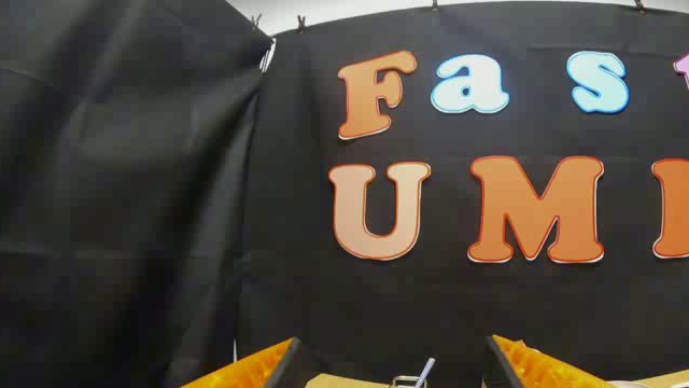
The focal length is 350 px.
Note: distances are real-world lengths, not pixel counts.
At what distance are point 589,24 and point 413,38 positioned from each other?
23.92 inches

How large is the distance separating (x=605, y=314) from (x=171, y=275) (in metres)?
1.087

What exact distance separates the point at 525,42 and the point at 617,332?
971 millimetres

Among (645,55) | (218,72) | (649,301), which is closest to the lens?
(649,301)

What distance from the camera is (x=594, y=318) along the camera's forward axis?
60.9cm

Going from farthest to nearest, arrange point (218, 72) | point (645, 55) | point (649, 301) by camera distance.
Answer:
1. point (218, 72)
2. point (645, 55)
3. point (649, 301)

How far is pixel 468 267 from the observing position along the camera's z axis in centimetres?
76.7

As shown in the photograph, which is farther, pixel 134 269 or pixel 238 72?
pixel 238 72

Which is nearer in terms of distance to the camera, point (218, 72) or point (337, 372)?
point (337, 372)

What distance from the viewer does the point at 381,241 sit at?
88.1 centimetres

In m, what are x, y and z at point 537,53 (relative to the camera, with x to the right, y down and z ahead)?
(0.556, -0.487, 0.856)

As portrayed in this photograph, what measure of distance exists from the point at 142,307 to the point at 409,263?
0.688 m

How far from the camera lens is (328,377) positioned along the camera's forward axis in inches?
31.27

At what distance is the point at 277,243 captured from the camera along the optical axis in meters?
1.012

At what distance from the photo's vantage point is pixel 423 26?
1.067 metres

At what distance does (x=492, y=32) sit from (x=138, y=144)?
1.096 metres

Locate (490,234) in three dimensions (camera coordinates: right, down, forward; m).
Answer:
(0.334, 0.108, 0.761)

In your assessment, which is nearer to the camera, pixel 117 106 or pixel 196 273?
pixel 117 106

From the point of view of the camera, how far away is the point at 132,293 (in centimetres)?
71.0

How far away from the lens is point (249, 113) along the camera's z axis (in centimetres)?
117.9

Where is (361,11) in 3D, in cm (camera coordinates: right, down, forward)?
(4.1, -87.1, 129.0)

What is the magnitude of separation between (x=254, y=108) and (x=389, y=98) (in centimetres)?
49.2

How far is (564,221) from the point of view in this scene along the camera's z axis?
695mm
